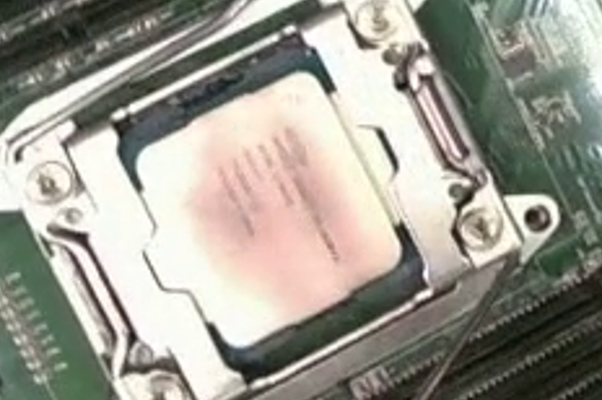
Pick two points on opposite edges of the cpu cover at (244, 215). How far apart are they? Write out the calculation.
True size ≈ 8.3 cm
Edge pixels: (71, 305), (456, 106)
Apparent size = √((456 - 71)² + (305 - 106)²) = 433 px
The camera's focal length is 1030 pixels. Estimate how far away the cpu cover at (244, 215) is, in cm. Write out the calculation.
Distance from the camera = focal length × true size / apparent size = 1030 × 8.3 / 433 = 19.7 cm
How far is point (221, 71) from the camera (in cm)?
19.8
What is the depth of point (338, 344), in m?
0.197
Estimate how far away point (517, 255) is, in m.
0.207
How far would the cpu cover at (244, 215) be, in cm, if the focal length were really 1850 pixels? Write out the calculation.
Distance from the camera = focal length × true size / apparent size = 1850 × 8.3 / 433 = 35.5 cm
